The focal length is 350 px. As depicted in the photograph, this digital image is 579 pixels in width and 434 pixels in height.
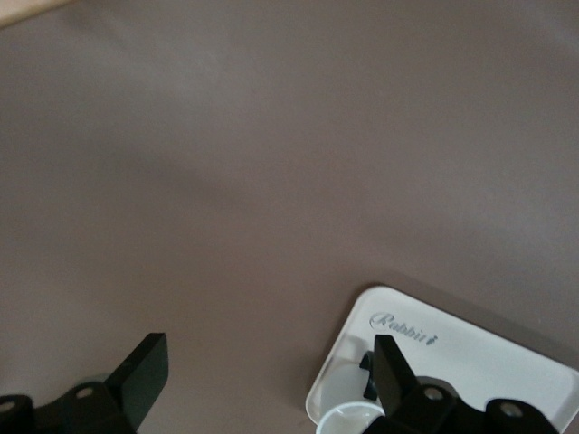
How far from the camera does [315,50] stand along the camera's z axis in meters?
0.402

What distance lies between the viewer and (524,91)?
1.263 ft

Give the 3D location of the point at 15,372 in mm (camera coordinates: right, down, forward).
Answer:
(-421, 232, 531)

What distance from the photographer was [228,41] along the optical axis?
1.350 feet

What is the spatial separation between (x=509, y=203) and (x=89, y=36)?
0.547m

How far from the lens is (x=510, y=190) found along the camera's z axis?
0.404 meters

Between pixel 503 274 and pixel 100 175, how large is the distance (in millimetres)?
525

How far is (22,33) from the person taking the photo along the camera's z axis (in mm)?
438

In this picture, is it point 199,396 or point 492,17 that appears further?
point 199,396

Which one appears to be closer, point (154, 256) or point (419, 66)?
point (419, 66)

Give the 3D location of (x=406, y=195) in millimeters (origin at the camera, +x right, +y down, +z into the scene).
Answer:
(137, -30, 419)

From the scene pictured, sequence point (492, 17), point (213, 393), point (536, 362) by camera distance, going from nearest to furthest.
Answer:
point (492, 17) → point (536, 362) → point (213, 393)

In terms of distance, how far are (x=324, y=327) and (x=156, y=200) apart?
277 millimetres

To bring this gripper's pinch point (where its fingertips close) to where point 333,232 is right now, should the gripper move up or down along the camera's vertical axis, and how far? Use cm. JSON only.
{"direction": "up", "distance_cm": 4.7}

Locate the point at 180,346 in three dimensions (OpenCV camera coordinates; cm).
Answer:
(-15.7, 17.7, 49.0)

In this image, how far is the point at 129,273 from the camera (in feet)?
1.574

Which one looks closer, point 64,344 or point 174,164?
point 174,164

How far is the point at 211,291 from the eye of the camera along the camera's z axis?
0.470 metres

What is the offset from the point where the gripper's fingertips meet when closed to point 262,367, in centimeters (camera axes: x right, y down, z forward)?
(-3.0, 14.0, 31.7)

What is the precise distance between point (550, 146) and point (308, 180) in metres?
0.276

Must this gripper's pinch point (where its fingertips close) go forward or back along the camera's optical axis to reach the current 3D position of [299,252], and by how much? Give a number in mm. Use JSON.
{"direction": "forward", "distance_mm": 283}

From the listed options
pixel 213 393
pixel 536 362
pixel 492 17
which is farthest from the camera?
pixel 213 393

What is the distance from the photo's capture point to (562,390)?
17.17 inches

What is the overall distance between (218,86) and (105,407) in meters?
0.392

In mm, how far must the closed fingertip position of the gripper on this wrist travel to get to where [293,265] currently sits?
287

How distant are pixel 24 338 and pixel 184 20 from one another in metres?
0.506

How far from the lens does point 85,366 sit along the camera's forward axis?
1.689 ft
